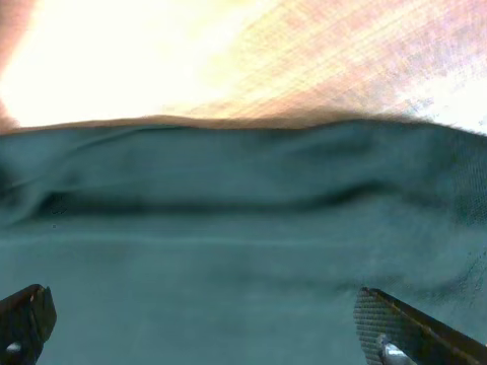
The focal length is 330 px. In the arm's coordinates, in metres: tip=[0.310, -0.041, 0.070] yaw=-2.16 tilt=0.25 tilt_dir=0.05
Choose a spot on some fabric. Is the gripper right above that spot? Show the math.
Fabric: at (205, 237)
Where the gripper would land: (228, 213)
Error right in the picture ~ -0.012 m
Error up in the picture ~ -0.015 m
Picture right, in the arm's axes = (cos(yaw), sin(yaw)) = (cos(-2.16), sin(-2.16)) = (-0.556, -0.831)
Picture up, in the arm's axes = (-sin(yaw), cos(yaw)) = (0.831, -0.556)
Move = error right * picture right + error up * picture up = -0.012 * (-0.556, -0.831) + (-0.015) * (0.831, -0.556) = (-0.006, 0.018) m
New position = tip + move = (0.310, -0.041) + (-0.006, 0.018) = (0.304, -0.023) m
Length of the move = sqrt((-0.006)**2 + 0.018**2) = 0.019 m
Lined up (within 0.02 m)? 0.019 < 0.02, so yes
